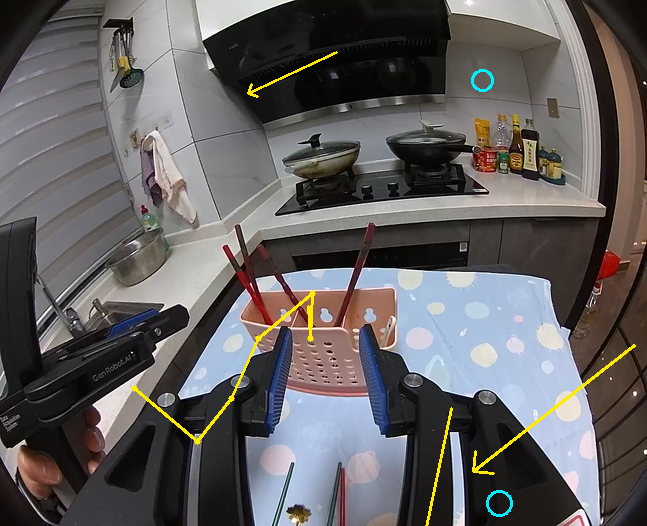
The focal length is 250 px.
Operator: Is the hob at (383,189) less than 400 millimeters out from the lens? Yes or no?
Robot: No.
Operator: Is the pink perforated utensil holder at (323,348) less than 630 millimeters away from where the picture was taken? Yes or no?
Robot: Yes.
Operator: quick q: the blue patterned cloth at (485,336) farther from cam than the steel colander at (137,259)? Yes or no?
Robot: No.
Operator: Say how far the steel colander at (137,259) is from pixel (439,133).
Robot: 1151 millimeters.
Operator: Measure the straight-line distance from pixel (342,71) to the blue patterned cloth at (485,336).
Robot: 1058 millimeters.
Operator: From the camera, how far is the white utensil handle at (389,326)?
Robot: 290 millimeters.
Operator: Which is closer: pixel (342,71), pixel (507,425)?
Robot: Pixel (507,425).
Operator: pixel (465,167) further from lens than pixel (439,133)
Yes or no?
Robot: Yes.
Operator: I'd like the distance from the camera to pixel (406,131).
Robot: 1021 millimeters.
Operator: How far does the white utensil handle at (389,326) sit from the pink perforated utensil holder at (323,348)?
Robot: 83 millimeters.
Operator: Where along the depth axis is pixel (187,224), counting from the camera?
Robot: 856 millimeters.
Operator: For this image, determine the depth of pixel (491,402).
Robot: 61 millimeters.
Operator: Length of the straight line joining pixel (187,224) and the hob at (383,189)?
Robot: 757 millimeters.
